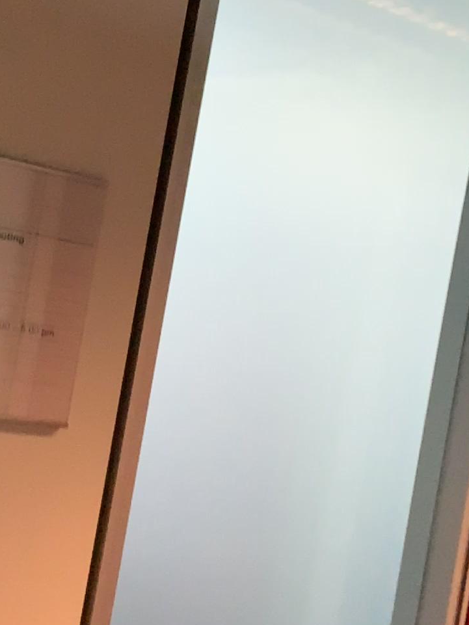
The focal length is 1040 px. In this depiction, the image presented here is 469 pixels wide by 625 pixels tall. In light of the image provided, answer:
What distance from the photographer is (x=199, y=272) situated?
2.48 meters

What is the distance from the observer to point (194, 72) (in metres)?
0.93

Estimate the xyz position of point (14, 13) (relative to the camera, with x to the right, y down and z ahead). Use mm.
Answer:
(-177, -241, 832)

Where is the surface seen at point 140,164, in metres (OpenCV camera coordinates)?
(-0.08, -0.13, 0.91)

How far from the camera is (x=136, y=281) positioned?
3.01ft

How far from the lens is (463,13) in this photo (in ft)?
4.09

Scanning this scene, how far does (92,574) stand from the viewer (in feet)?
2.94

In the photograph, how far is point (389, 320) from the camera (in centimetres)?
122

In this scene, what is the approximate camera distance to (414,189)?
1.24 metres

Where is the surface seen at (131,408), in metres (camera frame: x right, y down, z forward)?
(-0.09, 0.09, 0.93)

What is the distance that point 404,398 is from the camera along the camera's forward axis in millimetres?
1214

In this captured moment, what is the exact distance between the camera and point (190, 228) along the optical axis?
8.02ft
